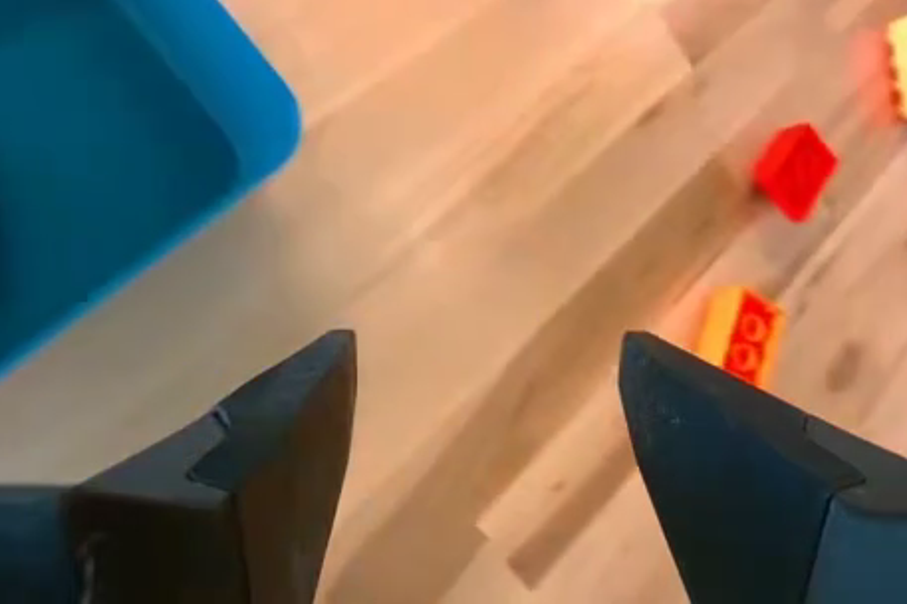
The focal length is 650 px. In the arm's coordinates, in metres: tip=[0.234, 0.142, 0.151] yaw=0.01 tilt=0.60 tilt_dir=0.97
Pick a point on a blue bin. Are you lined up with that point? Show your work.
Blue bin: pixel (14, 18)
Spot straight below the gripper: (318, 350)
Error right in the picture ≈ -0.116 m
Error up in the picture ≈ 0.121 m
Picture right, in the arm's axes = (cos(yaw), sin(yaw)) = (cos(0.01), sin(0.01)) = (1.000, 0.010)
Picture up, in the arm's axes = (-sin(yaw), cos(yaw)) = (-0.010, 1.000)
Move = error right × picture right + error up × picture up = -0.116 × (1.000, 0.010) + 0.121 × (-0.010, 1.000) = (-0.117, 0.120) m
Target = tip + move = (0.234, 0.142) + (-0.117, 0.120) = (0.117, 0.262) m
Length of the move = √((-0.117)² + 0.120²) = 0.168 m
Lined up (within 0.02 m)? 0.168 ≥ 0.02, so no
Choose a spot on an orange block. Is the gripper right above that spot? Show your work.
Orange block: pixel (743, 326)
Spot straight below the gripper: (318, 350)
Error right in the picture ≈ 0.212 m
Error up in the picture ≈ 0.010 m
Picture right, in the arm's axes = (cos(yaw), sin(yaw)) = (cos(0.01), sin(0.01)) = (1.000, 0.010)
Picture up, in the arm's axes = (-sin(yaw), cos(yaw)) = (-0.010, 1.000)
Move = error right × picture right + error up × picture up = 0.212 × (1.000, 0.010) + 0.010 × (-0.010, 1.000) = (0.212, 0.012) m
Target = tip + move = (0.234, 0.142) + (0.212, 0.012) = (0.446, 0.154) m
Length of the move = √(0.212² + 0.012²) = 0.212 m
Lined up (within 0.02 m)? 0.212 ≥ 0.02, so no
